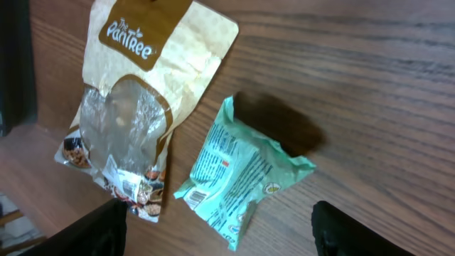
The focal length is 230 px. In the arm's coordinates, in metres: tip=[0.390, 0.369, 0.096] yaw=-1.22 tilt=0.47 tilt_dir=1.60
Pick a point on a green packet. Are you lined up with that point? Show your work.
Green packet: at (244, 170)
Spot straight below the gripper: (272, 152)
Offset right in the image: about -0.020 m
Offset up in the image: about -0.018 m
Image right, in the arm's axes = (cos(yaw), sin(yaw)) = (cos(-1.22), sin(-1.22)) = (0.344, -0.939)
Image up, in the arm's axes = (-sin(yaw), cos(yaw)) = (0.939, 0.344)
Move = offset right * image right + offset up * image up = -0.020 * (0.344, -0.939) + (-0.018) * (0.939, 0.344) = (-0.024, 0.013) m
New position = tip + move = (0.390, 0.369) + (-0.024, 0.013) = (0.366, 0.382) m
Distance to move = sqrt((-0.024)^2 + 0.013^2) = 0.027 m
Lined up (within 0.02 m)? 0.027 >= 0.02, so no
